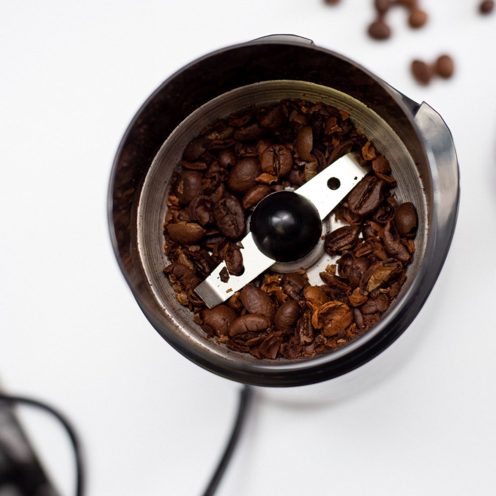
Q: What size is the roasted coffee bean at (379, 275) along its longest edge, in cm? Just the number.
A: 1.2
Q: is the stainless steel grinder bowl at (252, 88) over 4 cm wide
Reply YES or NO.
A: YES
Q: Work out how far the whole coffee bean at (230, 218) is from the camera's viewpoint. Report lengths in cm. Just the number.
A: 22.7
